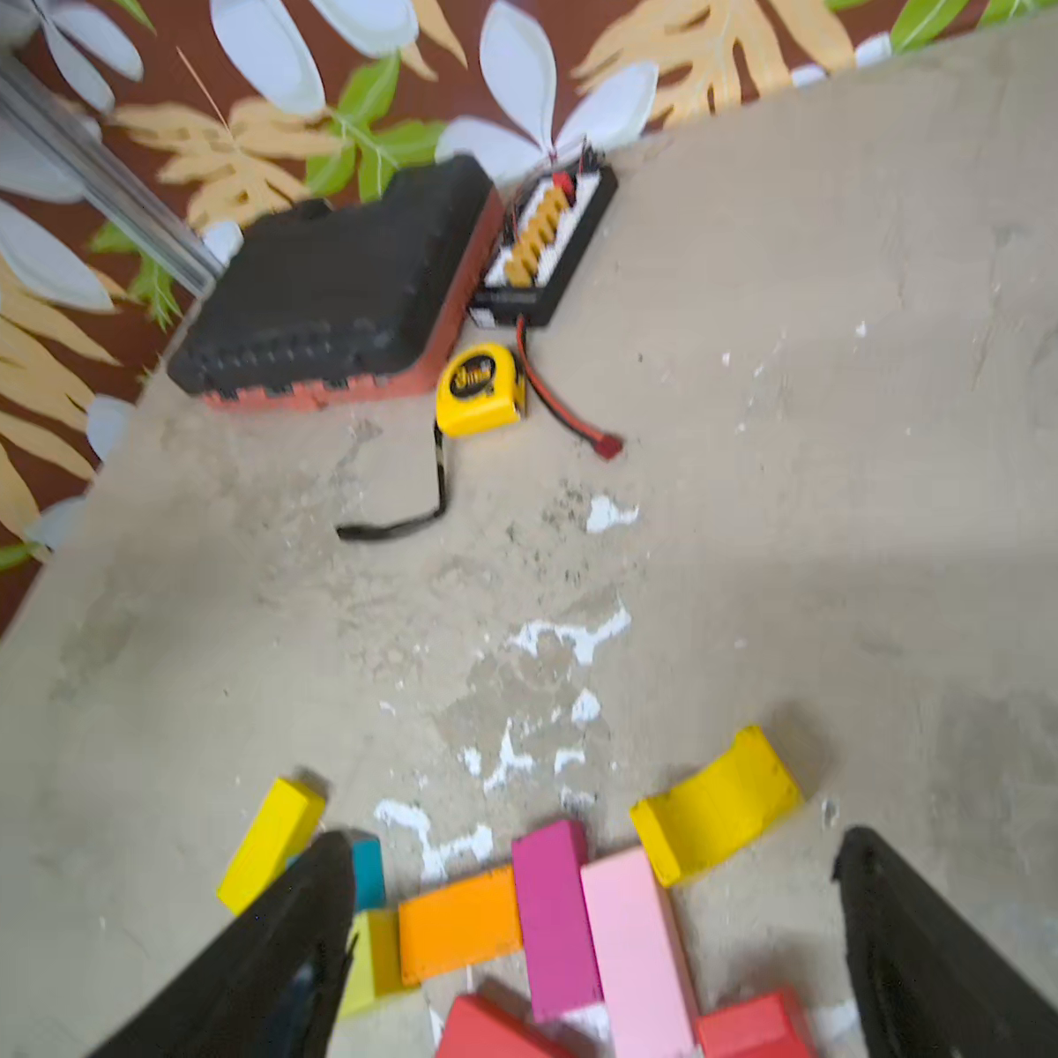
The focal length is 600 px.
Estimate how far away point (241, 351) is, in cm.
45.6
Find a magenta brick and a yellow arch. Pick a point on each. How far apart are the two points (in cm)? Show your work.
Magenta brick: pixel (552, 915), depth ≈ 23.6 cm
Yellow arch: pixel (718, 812), depth ≈ 23.2 cm
Offset across the image ≈ 7.6 cm
Depth offset = 23.6 - 23.2 = 0.4 cm
Straight-line distance = √(offset across the image² + depth offset²) = √(7.6² + 0.4²) = 7.6 cm
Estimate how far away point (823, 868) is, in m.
0.22
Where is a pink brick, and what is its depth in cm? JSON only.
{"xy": [636, 953], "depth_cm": 22.0}
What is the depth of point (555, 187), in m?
0.45
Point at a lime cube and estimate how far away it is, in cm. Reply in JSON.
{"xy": [374, 962], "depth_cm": 24.0}
